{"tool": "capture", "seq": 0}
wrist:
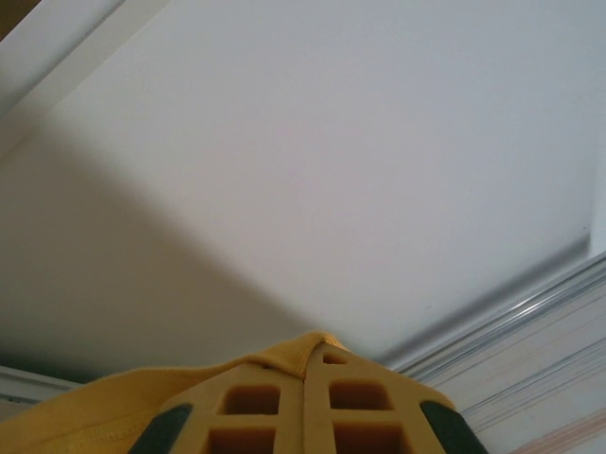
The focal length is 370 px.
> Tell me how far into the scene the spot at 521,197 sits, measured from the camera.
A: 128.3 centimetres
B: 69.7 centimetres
B
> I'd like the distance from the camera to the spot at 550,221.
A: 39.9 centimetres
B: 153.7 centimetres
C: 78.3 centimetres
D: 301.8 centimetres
C
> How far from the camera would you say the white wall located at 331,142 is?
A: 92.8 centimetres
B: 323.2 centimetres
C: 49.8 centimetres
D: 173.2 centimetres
C
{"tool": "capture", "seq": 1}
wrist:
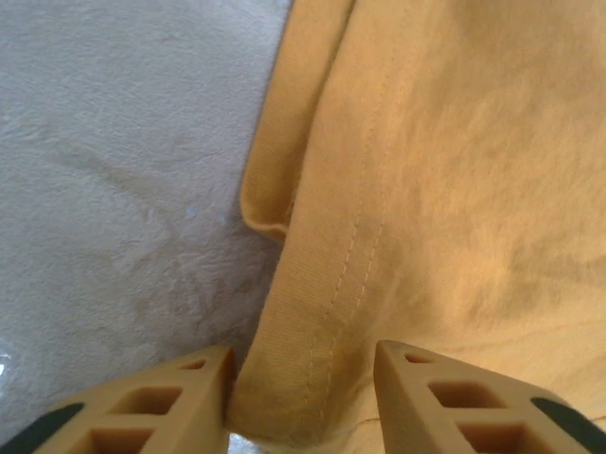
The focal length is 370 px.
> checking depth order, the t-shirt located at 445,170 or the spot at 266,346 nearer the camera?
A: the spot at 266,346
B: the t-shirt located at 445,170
A
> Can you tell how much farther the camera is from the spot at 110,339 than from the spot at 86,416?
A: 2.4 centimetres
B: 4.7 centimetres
A
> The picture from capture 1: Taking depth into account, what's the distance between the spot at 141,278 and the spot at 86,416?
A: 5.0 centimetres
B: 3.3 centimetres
B
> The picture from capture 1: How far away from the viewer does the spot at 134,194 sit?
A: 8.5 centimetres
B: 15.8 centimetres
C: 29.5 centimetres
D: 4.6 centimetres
A
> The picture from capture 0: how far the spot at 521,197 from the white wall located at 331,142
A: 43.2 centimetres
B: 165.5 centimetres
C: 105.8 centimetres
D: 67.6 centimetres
A
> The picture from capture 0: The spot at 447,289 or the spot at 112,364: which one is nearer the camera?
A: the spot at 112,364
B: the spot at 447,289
A
